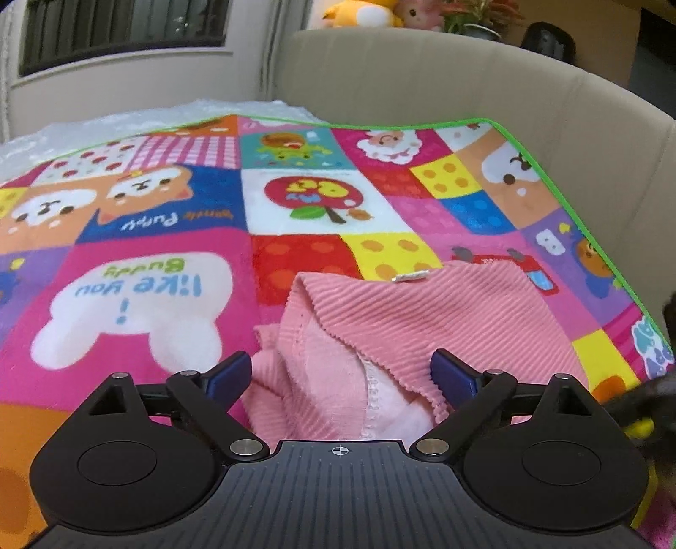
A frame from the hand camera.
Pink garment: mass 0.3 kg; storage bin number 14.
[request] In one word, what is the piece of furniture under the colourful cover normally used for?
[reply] Sleeping
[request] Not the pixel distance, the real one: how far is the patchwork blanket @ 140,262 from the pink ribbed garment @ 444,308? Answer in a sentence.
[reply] My estimate is 0.227m.
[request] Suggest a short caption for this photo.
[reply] Gripper facing a folded pink garment
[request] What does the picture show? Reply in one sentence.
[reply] A black two-fingered gripper is in front of a bundled pink ribbed garment on a bright cartoon-patterned cover, with a beige padded headboard behind.
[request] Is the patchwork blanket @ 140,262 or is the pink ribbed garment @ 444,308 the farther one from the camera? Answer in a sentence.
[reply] The patchwork blanket, it's more distant.
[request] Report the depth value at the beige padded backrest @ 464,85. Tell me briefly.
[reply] Approximately 0.506m.
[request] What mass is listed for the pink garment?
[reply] 0.3 kg
